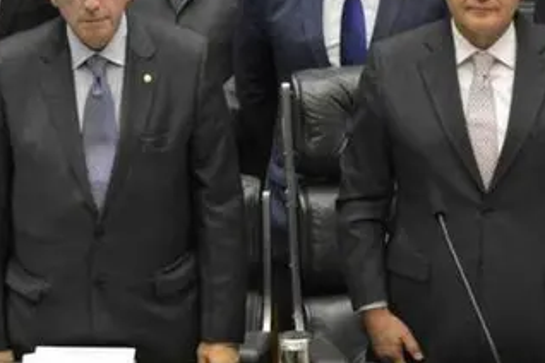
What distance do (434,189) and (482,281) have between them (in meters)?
0.20

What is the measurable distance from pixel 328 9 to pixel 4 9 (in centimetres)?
121

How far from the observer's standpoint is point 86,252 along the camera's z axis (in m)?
9.64

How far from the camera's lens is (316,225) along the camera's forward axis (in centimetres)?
1064

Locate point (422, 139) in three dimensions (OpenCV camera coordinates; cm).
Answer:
(29, -8, 946)

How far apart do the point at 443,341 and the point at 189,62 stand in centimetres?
74

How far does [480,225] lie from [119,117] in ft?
2.44

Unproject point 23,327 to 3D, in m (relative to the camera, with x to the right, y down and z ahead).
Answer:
(-0.49, 0.29, 9.72)

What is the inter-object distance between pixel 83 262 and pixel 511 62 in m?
0.93

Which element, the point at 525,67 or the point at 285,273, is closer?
the point at 525,67

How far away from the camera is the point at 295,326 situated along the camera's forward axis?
1089cm

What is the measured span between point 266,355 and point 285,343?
2.63m

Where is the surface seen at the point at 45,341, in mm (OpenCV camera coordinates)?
(-448, 316, 9714)

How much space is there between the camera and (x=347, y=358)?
10.8m

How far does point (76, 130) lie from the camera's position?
9.57m

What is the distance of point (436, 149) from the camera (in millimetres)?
9440

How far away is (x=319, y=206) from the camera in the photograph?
10.6 meters

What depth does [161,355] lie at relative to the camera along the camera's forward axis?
387 inches

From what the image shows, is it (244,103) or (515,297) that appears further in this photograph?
(244,103)

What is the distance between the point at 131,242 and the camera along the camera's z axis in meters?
9.65
